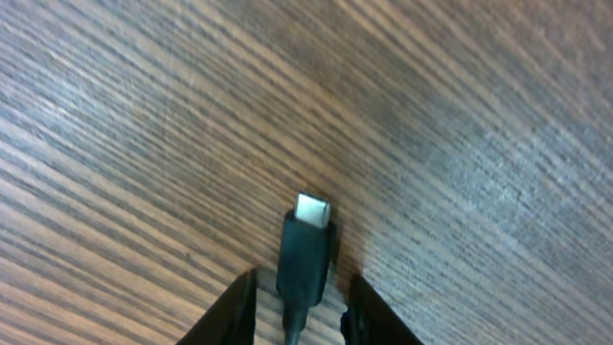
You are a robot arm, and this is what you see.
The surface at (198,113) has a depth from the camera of seventy-four millimetres.
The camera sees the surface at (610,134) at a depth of seventy-four millimetres.
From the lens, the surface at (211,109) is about seventy-three millimetres away.
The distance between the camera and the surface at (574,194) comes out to eighty-one millimetres.
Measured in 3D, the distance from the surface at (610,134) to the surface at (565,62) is twenty millimetres.
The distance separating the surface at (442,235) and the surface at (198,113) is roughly sixty-four millimetres.
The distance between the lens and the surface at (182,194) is eighty-three millimetres.
